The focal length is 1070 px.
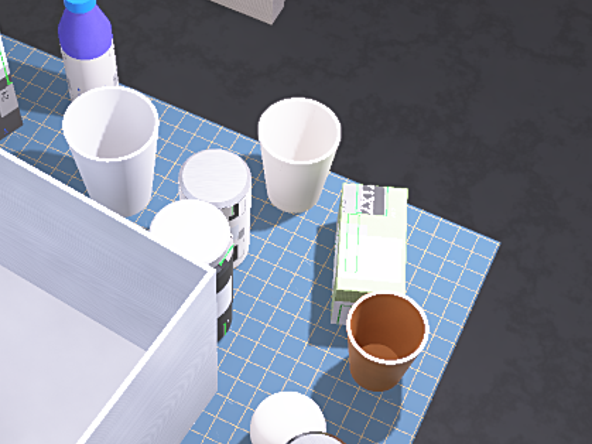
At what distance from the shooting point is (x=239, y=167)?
973 mm

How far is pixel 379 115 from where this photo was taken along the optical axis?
217.0cm

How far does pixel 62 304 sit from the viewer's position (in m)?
1.020

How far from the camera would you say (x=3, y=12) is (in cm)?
226.2

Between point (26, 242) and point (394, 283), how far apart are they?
0.335 metres

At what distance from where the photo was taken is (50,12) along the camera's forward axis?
2269 mm

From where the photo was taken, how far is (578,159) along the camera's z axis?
213.9 centimetres

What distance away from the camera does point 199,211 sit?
907 mm

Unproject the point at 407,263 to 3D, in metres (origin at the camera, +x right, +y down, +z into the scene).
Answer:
(0.112, 0.042, 1.070)

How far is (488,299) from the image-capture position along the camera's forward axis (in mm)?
1952

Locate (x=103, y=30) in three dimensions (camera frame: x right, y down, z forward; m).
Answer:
(-0.187, -0.186, 1.052)

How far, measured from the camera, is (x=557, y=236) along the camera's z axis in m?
2.035

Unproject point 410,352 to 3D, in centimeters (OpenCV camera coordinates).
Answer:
(10.5, 12.0, 97.5)
